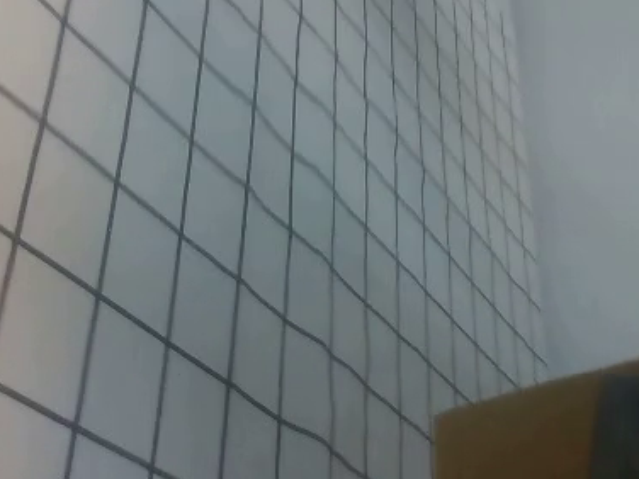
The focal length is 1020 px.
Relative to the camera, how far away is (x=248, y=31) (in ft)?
1.591

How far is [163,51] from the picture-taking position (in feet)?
1.362

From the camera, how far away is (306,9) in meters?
0.550

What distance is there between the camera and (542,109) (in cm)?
83.1

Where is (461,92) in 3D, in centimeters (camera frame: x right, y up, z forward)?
(10.2, 10.6, 74.6)

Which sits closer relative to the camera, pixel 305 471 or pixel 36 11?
pixel 36 11

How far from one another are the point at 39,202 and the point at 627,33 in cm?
61.2

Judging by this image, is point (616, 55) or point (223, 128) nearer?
point (223, 128)

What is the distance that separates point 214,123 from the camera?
435 mm

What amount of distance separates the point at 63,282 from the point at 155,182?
7.2cm

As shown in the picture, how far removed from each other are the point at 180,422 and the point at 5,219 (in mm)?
97

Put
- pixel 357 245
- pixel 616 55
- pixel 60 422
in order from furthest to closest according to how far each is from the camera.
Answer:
pixel 616 55 → pixel 357 245 → pixel 60 422

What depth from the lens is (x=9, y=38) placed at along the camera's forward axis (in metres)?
0.334

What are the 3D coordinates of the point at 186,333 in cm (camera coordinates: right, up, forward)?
(-4.9, -3.5, 37.5)

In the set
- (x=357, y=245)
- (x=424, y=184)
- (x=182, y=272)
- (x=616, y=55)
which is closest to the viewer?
(x=182, y=272)

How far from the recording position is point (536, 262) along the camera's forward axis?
789 millimetres

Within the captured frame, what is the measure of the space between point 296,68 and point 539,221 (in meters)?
0.333

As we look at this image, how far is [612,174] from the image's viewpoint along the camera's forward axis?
2.533ft

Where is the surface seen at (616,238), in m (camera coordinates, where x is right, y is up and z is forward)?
(0.212, 0.001, 0.747)

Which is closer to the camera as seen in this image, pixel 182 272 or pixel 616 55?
pixel 182 272

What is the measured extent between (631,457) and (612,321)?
2.107 feet

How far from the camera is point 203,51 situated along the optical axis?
0.443m

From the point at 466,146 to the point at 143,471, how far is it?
441 millimetres
